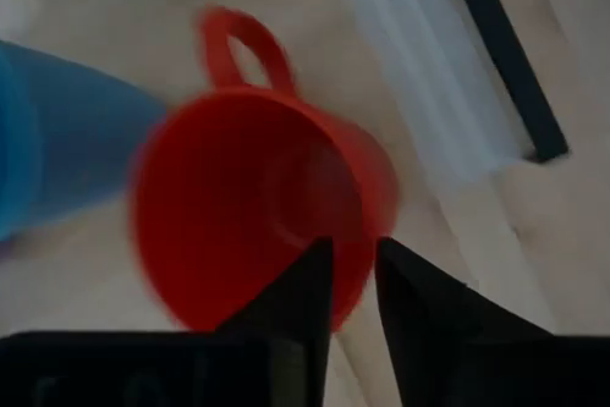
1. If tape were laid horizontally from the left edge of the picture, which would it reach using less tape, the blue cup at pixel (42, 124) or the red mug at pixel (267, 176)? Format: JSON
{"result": "the blue cup"}
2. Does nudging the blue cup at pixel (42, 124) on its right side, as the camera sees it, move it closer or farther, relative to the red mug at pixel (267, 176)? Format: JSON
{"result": "farther"}
